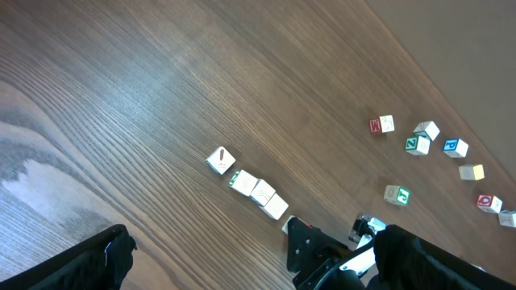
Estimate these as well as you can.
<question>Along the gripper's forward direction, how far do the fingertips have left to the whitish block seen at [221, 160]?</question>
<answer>around 10.3 in</answer>
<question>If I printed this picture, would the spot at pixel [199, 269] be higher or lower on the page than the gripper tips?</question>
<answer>lower</answer>
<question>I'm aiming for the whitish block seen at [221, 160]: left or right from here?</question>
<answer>left</answer>
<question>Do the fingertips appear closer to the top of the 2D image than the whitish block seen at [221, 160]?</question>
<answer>no</answer>
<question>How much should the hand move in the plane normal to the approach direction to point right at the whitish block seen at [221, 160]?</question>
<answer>left: 2.1 in, down: 4.5 in</answer>
